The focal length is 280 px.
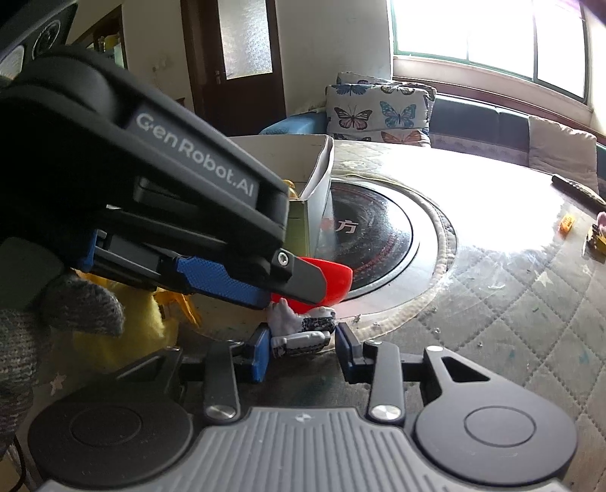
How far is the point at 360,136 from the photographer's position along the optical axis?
1437 mm

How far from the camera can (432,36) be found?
1.680 metres

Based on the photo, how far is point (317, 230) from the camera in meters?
0.238

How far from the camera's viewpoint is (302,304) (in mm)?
161

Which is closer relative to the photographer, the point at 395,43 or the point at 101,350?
the point at 101,350

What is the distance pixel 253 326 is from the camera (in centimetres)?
19.1

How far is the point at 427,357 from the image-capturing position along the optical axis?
8.2 cm

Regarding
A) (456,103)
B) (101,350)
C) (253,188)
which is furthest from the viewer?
(456,103)

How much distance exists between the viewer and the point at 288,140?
1.096ft

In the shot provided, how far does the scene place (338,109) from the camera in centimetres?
144.9

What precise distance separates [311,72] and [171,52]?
1327mm

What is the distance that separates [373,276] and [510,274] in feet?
0.438

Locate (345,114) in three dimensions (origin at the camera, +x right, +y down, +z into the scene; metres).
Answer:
(0.239, -0.847, 1.437)

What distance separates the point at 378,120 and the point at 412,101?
0.231 m

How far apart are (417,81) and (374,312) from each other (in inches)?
91.16

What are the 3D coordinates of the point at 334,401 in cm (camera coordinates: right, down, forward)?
(1.7, 7.7, 14.3)

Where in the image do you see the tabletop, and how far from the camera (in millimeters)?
(473, 197), 330 millimeters

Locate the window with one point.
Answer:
(492,34)

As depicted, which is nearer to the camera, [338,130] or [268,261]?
[268,261]
